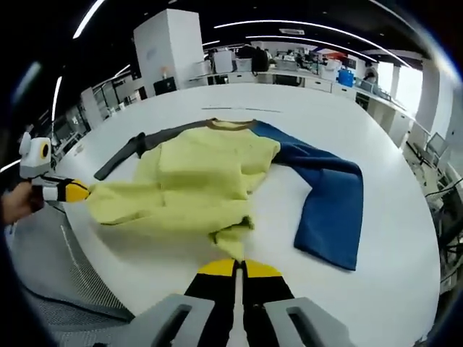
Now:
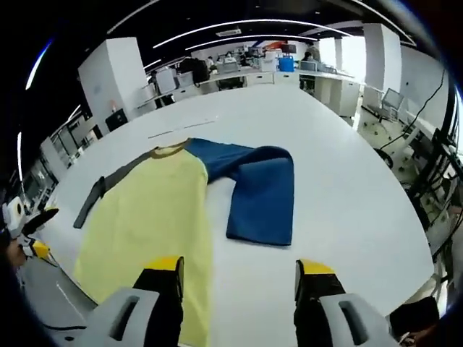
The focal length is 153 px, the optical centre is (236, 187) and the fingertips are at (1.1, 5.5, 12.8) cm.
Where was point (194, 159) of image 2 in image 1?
[261, 141]
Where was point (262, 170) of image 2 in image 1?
[339, 182]
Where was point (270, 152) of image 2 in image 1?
[346, 164]
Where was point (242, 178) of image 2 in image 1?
[321, 184]
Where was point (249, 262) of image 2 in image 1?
[312, 281]
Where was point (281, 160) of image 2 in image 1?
[354, 177]
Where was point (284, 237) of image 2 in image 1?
[350, 260]
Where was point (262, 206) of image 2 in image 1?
[335, 220]
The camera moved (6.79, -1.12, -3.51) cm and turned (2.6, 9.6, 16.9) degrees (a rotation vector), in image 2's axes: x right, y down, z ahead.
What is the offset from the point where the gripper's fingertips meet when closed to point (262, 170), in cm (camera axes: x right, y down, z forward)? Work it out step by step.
In image 1: (339, 182)
Lens distortion: too large to triangulate
Depth by eye ≈ 26.0 cm
Right of the camera = (x − centre x) × depth / focal length = (262 − 236) × 26.0 / 153 = 4.4 cm
Down from the camera = (y − centre y) × depth / focal length = (170 − 187) × 26.0 / 153 = -2.9 cm
Offset = (right, down, depth) − fingertips = (4.4, -2.9, 26.0) − (1.1, 5.5, 12.8) = (3.3, -8.4, 13.2) cm
Between the fingers? no
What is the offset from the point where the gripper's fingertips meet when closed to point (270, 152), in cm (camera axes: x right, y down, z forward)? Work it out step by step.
In image 1: (346, 164)
Lens distortion: too large to triangulate
Depth by eye ≈ 28.0 cm
Right of the camera ≈ 6.4 cm
Down from the camera ≈ -6.8 cm
Offset = (right, down, depth) − fingertips = (6.4, -6.8, 28.0) − (1.1, 5.5, 12.8) = (5.3, -12.3, 15.2) cm
Between the fingers? no
